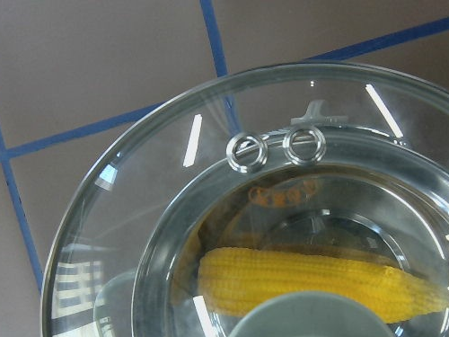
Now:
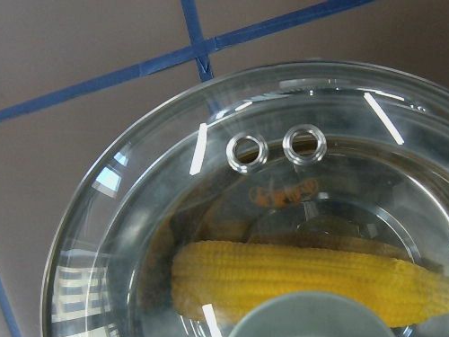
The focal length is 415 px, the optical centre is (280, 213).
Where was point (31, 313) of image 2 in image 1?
hidden
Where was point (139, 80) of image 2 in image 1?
hidden
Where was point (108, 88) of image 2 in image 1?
hidden
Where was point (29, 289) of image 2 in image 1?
hidden
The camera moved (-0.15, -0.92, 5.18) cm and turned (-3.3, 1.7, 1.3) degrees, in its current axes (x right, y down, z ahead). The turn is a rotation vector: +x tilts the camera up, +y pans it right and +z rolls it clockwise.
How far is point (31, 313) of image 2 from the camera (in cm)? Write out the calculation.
In image 1: hidden, so can't triangulate
Depth by eye ≈ 37.7 cm
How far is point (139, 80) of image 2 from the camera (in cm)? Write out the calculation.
In image 1: hidden, so can't triangulate
Depth by eye ≈ 32.6 cm
